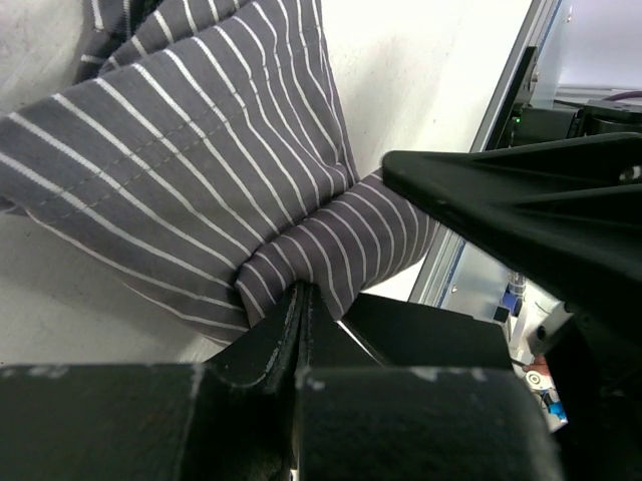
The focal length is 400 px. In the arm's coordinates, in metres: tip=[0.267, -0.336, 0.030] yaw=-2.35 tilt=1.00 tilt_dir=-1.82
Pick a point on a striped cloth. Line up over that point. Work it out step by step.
Striped cloth: at (193, 164)
Going straight down, the gripper lands at: (266, 273)
Gap right in the picture ≈ -0.029 m
Gap up in the picture ≈ 0.051 m
Picture right, in the arm's axes = (cos(yaw), sin(yaw)) = (cos(-2.35), sin(-2.35)) = (-0.703, -0.711)
Picture up, in the arm's axes = (-sin(yaw), cos(yaw)) = (0.711, -0.703)
Move = gap right * picture right + gap up * picture up = -0.029 * (-0.703, -0.711) + 0.051 * (0.711, -0.703) = (0.057, -0.015) m
Target = tip + move = (0.267, -0.336) + (0.057, -0.015) = (0.324, -0.351) m
Distance to move = sqrt(0.057^2 + (-0.015)^2) = 0.059 m
Lined up to begin with (within 0.02 m)? 0.059 >= 0.02, so no
